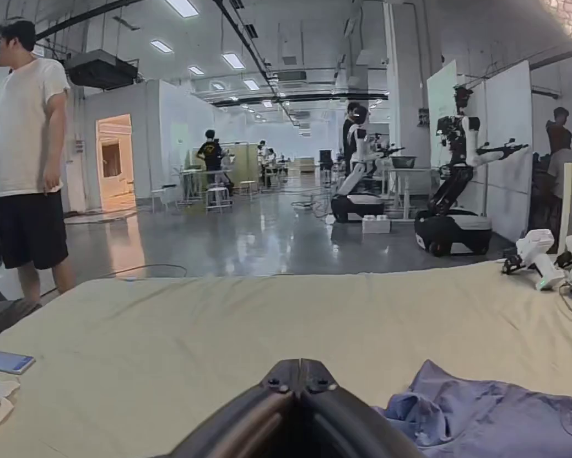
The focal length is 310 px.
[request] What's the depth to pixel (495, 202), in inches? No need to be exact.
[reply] 113 inches
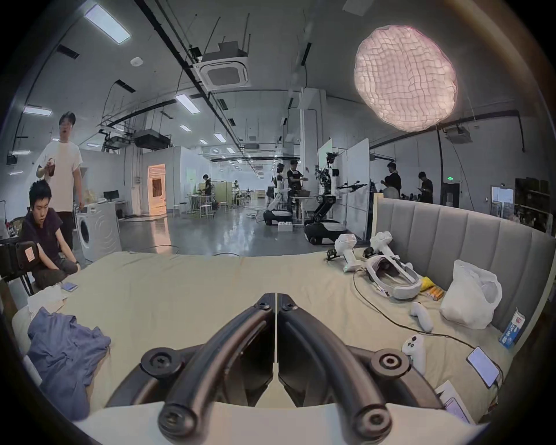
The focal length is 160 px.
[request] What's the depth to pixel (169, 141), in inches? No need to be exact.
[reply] 215 inches
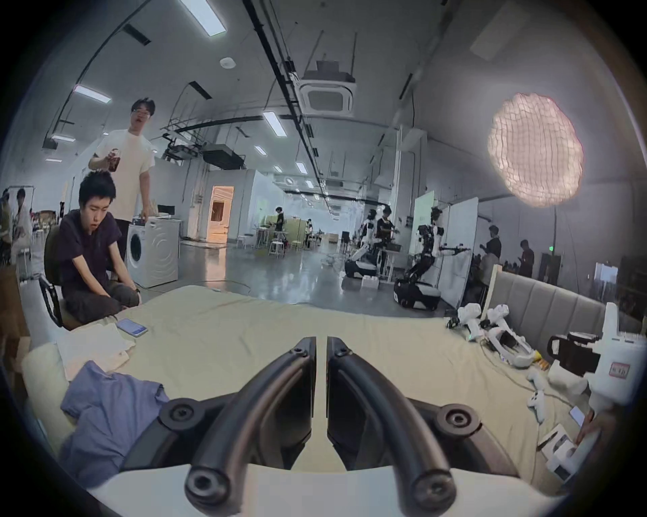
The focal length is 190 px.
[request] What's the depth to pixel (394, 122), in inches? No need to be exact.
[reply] 162 inches
